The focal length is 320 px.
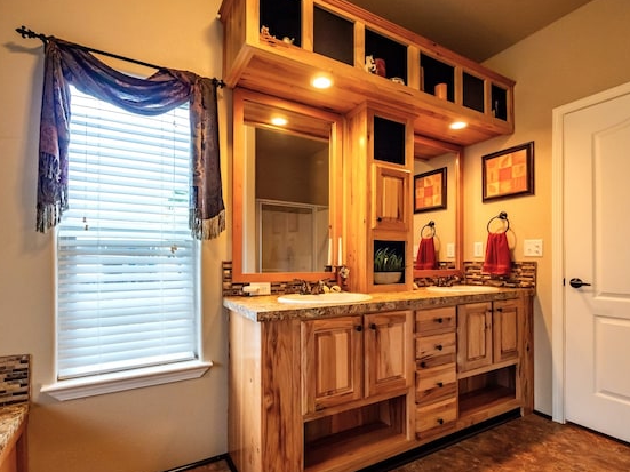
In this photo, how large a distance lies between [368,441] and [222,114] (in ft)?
6.47

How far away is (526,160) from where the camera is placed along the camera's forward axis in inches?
93.8

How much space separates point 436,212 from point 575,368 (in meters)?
1.43

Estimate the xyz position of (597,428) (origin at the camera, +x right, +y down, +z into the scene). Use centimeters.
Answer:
(176, 120, 196)

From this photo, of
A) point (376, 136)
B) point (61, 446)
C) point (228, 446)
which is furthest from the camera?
point (376, 136)

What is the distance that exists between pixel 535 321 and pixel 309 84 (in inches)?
88.3

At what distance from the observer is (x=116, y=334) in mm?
1575

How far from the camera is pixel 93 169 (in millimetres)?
1568

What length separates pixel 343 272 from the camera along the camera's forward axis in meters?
2.07

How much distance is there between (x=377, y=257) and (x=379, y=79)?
1.05 meters

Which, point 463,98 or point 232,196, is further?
point 463,98

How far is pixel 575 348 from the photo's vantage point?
6.86 feet

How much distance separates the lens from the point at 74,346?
1.49 meters

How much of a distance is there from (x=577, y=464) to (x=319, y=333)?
1598mm

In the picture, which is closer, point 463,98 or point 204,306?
point 204,306

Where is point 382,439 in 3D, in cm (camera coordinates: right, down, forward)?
(36, 110, 169)

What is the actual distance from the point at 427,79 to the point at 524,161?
37.2 inches

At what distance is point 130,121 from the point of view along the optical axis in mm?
1667

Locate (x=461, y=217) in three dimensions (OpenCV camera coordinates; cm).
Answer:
(124, -15, 274)

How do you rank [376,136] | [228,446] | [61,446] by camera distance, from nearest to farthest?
[61,446]
[228,446]
[376,136]

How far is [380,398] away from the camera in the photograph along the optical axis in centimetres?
160

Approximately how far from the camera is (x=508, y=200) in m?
2.49

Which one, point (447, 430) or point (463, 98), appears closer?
point (447, 430)
